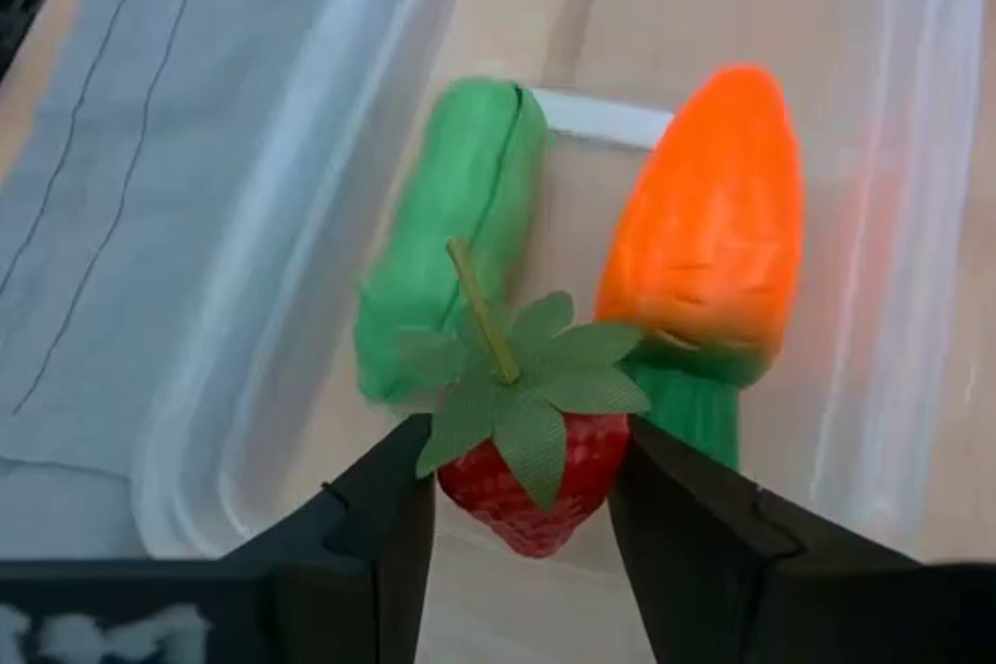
### If the picture were flipped upside down, would the carrot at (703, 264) be above the small red strawberry at (526, 445)?
no

### Pulled directly away from the camera, would the green pod lead the way ahead of the small red strawberry at (526, 445)?
yes

### If the carrot and the small red strawberry at (526, 445) swapped places, would the carrot end up farther right in the picture?
no

### Counting the green pod and the carrot, how many lie further left in the image than the carrot: none or one?
one

### If pixel size alone were used to judge real size, would that method underestimate or overestimate the small red strawberry at (526, 445) relative to the green pod?
overestimate

